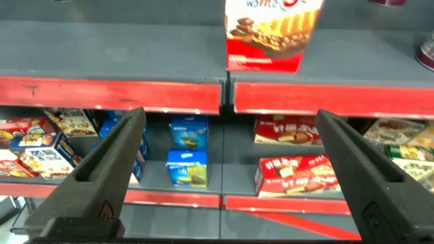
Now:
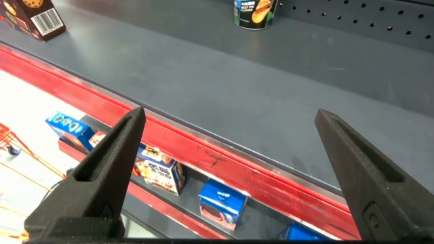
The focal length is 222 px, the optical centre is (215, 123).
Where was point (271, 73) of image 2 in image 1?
[89, 24]
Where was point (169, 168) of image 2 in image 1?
[52, 147]
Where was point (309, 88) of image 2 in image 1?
[122, 27]
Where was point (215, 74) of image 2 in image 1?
[36, 35]
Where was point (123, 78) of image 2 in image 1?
out of view
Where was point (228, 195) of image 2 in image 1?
hidden
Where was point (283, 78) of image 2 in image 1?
[99, 25]
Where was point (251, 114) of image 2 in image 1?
[68, 54]
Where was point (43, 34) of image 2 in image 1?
out of view
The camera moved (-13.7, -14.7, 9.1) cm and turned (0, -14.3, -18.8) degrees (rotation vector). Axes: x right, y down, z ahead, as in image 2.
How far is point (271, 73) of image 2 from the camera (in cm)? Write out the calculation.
In image 1: (89, 24)
Lens distortion: small
With the camera's turn undone = (89, 24) rotated by (0, 14.3, 18.8) degrees = (187, 8)
Disparity in x = 187 - 271 = -84 px
Pixels from centre = 187 - 215 = -28 px
Depth = (focal length · move right - pixels from centre · move ahead) / disparity = (222 · (-13.7) - (-28) · 9.1) / (-84) = (-3041.4 - (-254.8)) / (-84) = -2786.6 / (-84) = 33.2 cm
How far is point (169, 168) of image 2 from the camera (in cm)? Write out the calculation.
In image 1: (52, 147)
Lens distortion: small
With the camera's turn undone = (52, 147) rotated by (0, 14.3, 18.8) degrees = (125, 105)
Disparity in y = 105 - 168 = -63 px
Pixels from centre = 105 - 123 = -18 px
Depth = (focal length · move down - pixels from centre · move ahead) / disparity = (222 · (-14.7) - (-18) · 9.1) / (-63) = (-3263.4 - (-163.8)) / (-63) = -3099.6 / (-63) = 49.2 cm
